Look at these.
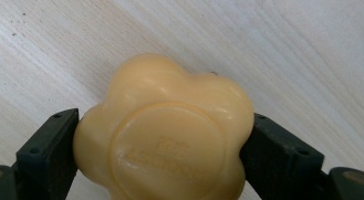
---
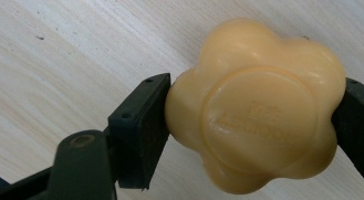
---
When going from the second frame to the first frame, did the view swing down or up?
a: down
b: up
b
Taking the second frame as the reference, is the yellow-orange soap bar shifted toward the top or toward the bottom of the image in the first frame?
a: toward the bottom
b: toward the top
a
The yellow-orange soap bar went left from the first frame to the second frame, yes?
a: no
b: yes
a
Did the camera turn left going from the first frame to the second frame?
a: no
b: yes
b
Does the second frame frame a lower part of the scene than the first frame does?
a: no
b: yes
b
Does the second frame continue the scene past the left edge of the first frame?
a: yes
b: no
a
